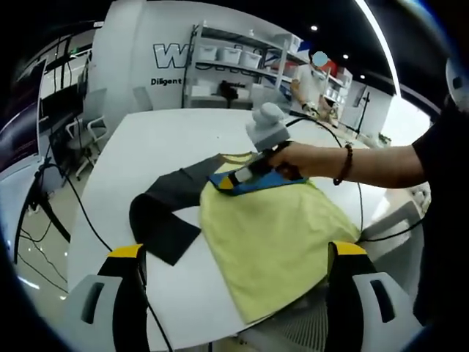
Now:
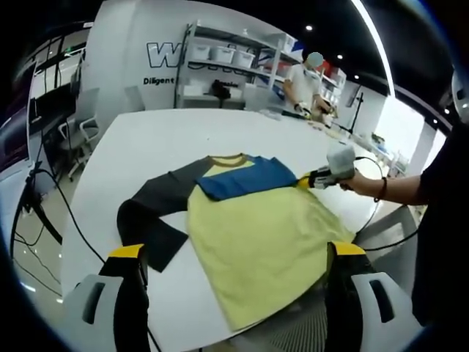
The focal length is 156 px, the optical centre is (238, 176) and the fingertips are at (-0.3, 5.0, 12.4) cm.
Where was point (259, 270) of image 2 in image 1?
[270, 264]
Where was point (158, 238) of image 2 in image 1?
[171, 232]
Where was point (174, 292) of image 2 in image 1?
[186, 285]
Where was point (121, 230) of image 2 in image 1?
[133, 225]
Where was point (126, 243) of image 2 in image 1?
[138, 237]
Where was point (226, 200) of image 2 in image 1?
[237, 196]
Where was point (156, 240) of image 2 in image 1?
[168, 235]
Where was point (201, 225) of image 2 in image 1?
[214, 219]
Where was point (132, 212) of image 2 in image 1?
[145, 207]
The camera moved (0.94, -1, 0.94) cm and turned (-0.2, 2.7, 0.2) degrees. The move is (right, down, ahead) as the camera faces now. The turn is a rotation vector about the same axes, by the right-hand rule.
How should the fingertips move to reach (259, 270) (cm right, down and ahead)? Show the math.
In image 1: (270, 264)
Lens distortion: too large to triangulate
Depth ≈ 22.2 cm
Right of the camera ≈ 3.5 cm
Down from the camera ≈ 15.7 cm
From the fingertips = (right, down, depth) − fingertips = (3.5, 15.7, 22.2) − (-0.3, 5.0, 12.4) = (3.8, 10.7, 9.8) cm
Would closing now pinch that exact spot? no
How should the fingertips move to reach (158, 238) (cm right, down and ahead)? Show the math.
In image 1: (171, 232)
Lens distortion: too large to triangulate
Depth ≈ 23.2 cm
Right of the camera ≈ -14.0 cm
Down from the camera ≈ 11.0 cm
From the fingertips = (right, down, depth) − fingertips = (-14.0, 11.0, 23.2) − (-0.3, 5.0, 12.4) = (-13.7, 6.0, 10.8) cm
Would closing now pinch that exact spot? no
